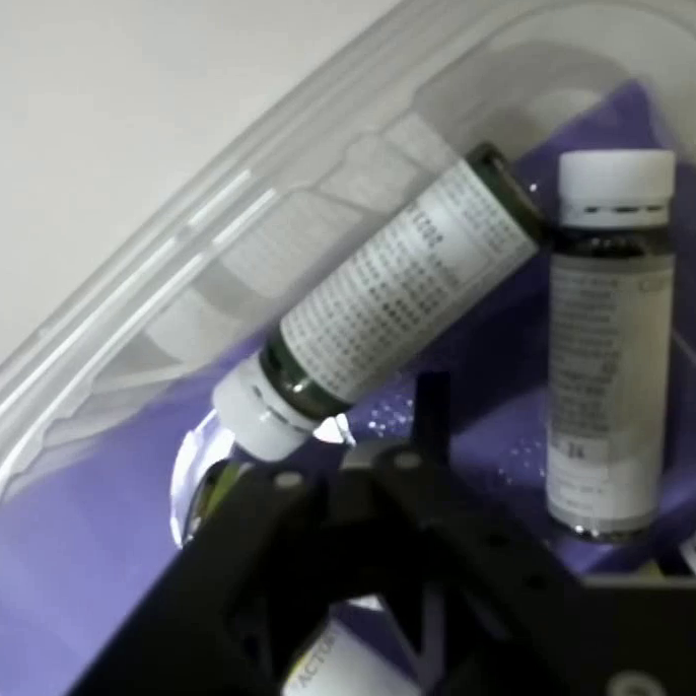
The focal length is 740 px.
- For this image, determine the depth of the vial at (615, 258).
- Approximately 14.5 cm.
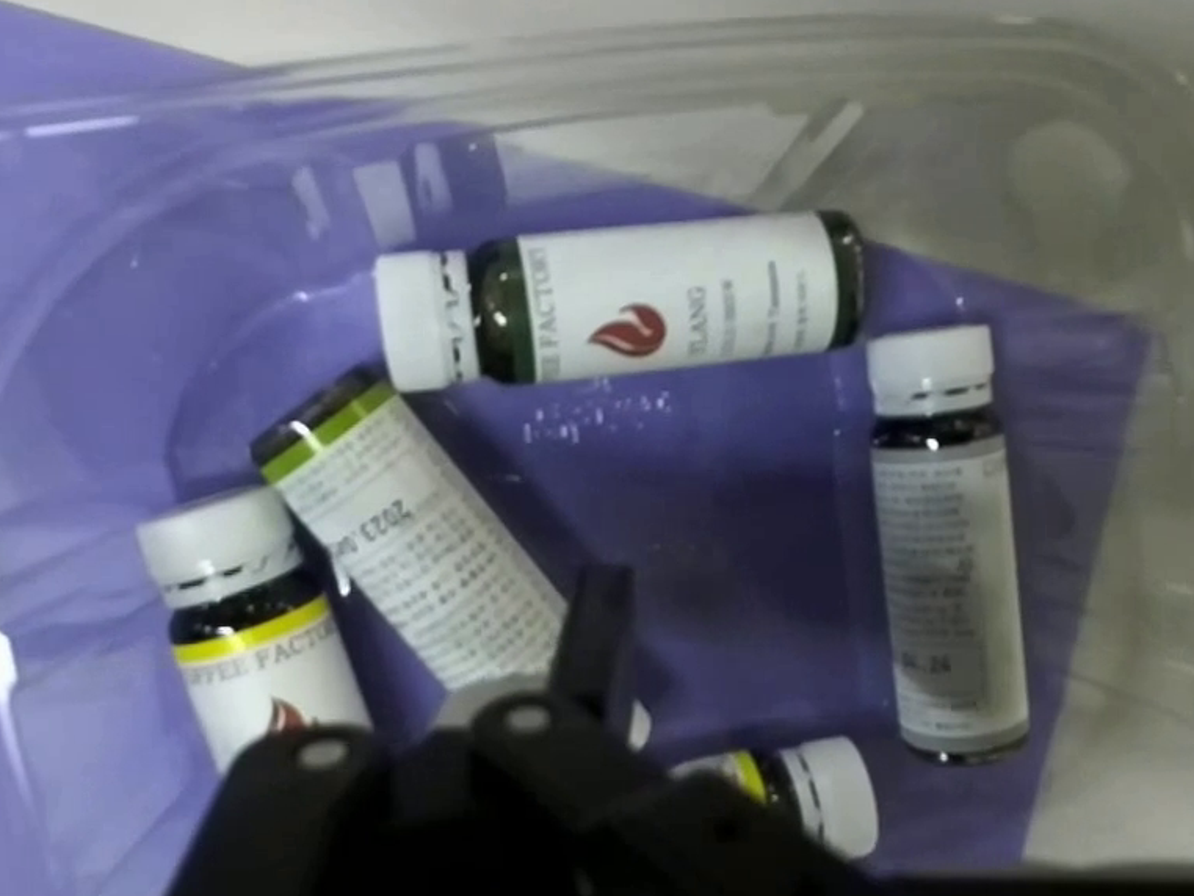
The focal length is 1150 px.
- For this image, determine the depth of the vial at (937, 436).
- Approximately 20.6 cm.
